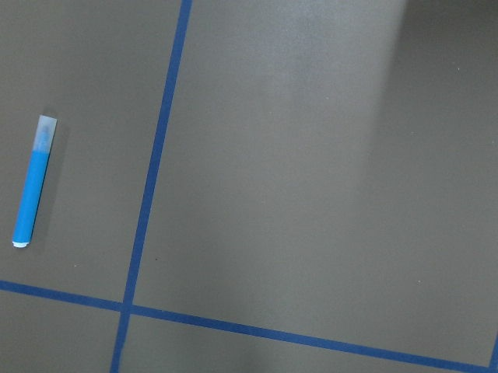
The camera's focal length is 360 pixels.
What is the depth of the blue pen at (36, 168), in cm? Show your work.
True size ~ 13.2 cm
Opposite edges: (19, 247), (48, 118)
Size in pixels = sqrt((48 - 19)**2 + (247 - 118)**2) = 132 px
Depth = focal length * true size / size in pixels = 360 * 13.2 / 132 = 36.0 cm
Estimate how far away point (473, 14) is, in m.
0.365
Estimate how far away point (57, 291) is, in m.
0.371
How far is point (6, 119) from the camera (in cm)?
35.8
